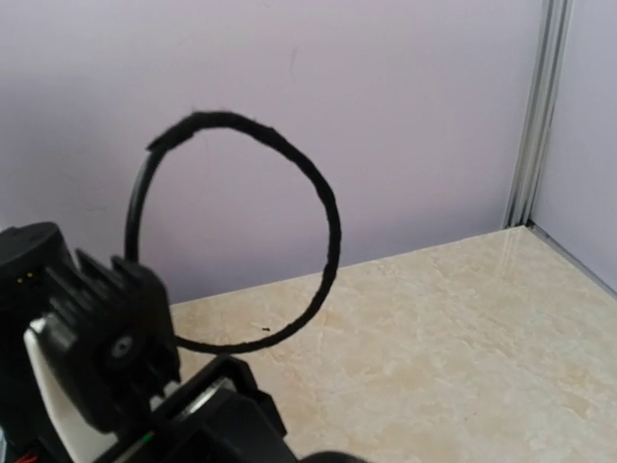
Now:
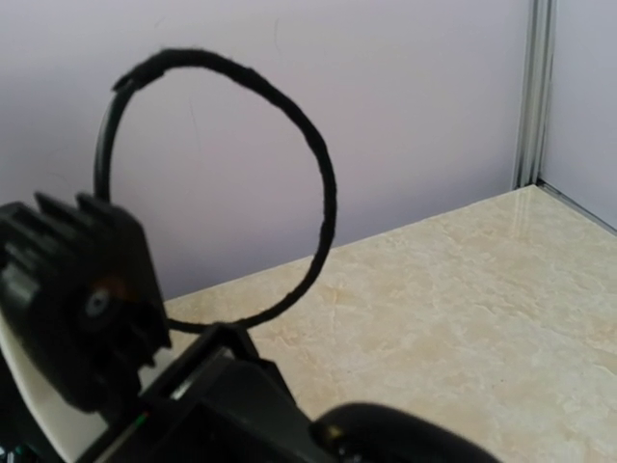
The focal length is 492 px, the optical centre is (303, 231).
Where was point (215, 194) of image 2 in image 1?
[219, 208]
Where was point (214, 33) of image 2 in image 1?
[234, 56]
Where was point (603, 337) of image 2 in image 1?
[573, 381]
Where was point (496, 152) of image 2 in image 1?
[490, 191]
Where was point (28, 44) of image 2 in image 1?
[55, 50]
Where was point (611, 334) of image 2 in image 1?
[582, 379]
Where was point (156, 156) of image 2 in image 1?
[166, 168]
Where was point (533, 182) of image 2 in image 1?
[523, 223]
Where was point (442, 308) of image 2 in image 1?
[425, 339]
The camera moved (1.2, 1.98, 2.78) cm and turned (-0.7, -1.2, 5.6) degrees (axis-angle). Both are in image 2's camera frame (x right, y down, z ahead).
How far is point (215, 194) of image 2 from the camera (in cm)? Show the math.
In image 1: (219, 208)
Lens distortion: small
Without the rotation = (219, 208) rotated by (0.7, 1.2, -5.6) degrees = (227, 210)
Shift in y = 210 - 194 = 16 px
Pixels from centre = 210 - 231 = -21 px
Depth = (focal length * move down - pixels from centre * move ahead) / shift = (492 * 1.98 - (-21) * 2.78) / 16 = (974.16 - (-58.38)) / 16 = 1032.54 / 16 = 64.5 cm
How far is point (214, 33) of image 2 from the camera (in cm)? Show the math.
In image 1: (234, 56)
Lens distortion: too large to triangulate
Depth: about 53.5 cm
